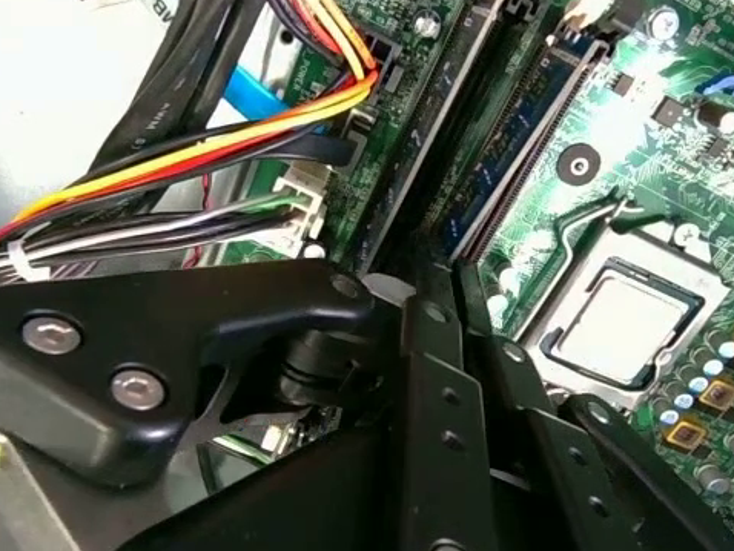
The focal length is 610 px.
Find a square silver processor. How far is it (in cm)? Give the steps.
Location: (618, 316)
Edges: (558, 387), (673, 247)
Size in pixels = sqrt((673 - 558)**2 + (387 - 247)**2) = 181 px
Actual size ~ 5.5 cm
Distance from the camera = focal length * actual size / size in pixels = 610 * 5.5 / 181 = 18.5 cm
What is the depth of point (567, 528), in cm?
8.0
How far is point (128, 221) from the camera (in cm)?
12.3
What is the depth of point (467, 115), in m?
0.157
